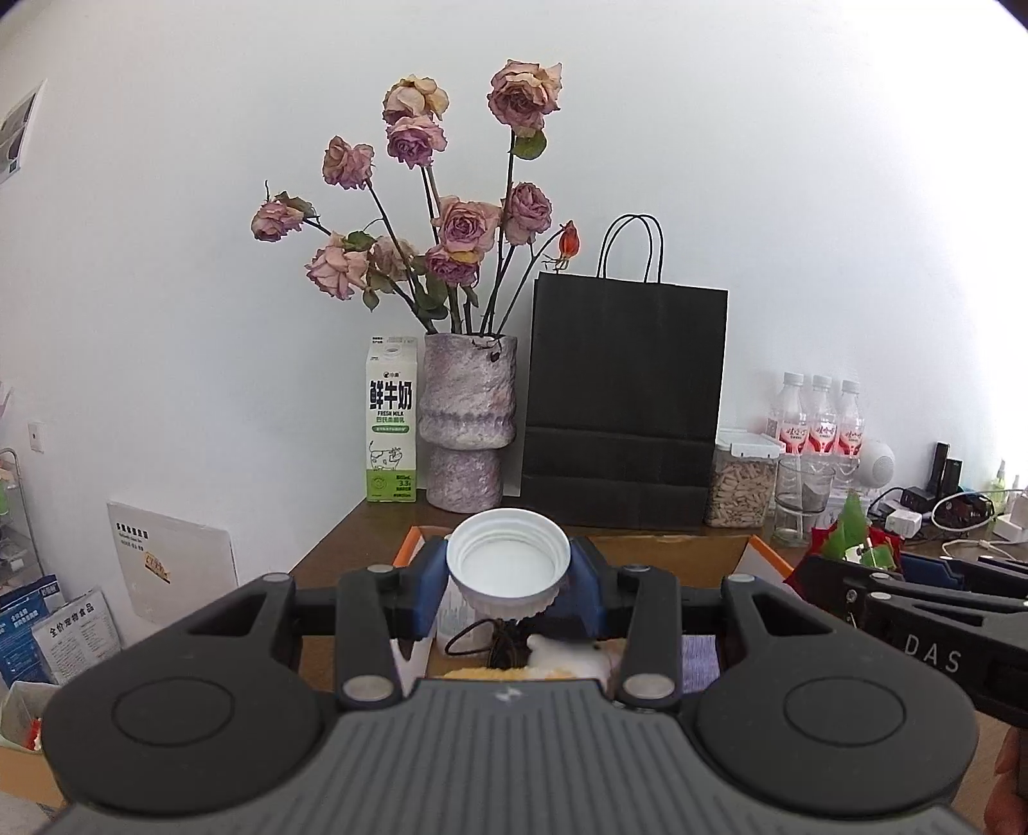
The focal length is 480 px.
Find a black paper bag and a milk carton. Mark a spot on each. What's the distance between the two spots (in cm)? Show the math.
Black paper bag: at (620, 412), depth ~ 61.5 cm
Milk carton: at (390, 424), depth ~ 65.7 cm
Difference across the image ~ 31.1 cm
Depth difference = 65.7 - 61.5 = 4.2 cm
Straight-line distance = sqrt(difference across the image**2 + depth difference**2) = sqrt(31.1**2 + 4.2**2) = 31.4 cm
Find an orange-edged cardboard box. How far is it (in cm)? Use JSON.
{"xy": [765, 556], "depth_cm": 39.5}
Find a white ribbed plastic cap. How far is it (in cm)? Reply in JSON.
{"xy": [508, 559], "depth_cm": 13.9}
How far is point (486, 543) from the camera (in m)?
0.142
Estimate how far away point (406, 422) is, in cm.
66.0
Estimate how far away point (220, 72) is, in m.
0.641
